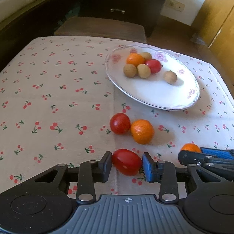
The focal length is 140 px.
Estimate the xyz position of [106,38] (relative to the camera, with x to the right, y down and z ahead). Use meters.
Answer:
(-0.033, -0.216, 0.344)

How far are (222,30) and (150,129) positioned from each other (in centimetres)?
106.8

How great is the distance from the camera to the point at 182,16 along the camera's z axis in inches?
39.40

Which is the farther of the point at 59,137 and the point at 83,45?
the point at 83,45

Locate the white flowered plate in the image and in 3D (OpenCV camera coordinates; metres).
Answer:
(159, 93), at (0.076, -0.043, 0.247)

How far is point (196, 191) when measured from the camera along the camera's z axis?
5.6cm

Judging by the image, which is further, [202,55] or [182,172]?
[202,55]

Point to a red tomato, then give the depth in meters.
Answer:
[126,162], 0.140 meters

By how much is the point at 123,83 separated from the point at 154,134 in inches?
4.12

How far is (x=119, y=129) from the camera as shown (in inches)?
7.16

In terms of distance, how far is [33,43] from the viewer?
0.301 m

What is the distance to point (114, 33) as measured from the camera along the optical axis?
0.366m

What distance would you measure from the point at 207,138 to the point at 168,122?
0.084 meters

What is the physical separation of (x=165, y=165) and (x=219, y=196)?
4.9 cm

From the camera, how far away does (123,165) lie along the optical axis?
14.1 centimetres

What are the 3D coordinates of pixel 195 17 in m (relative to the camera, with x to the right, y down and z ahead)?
(0.733, -0.994, 0.963)

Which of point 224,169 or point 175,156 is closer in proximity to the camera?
point 224,169

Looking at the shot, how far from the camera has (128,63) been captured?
259 millimetres

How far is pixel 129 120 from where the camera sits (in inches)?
7.39
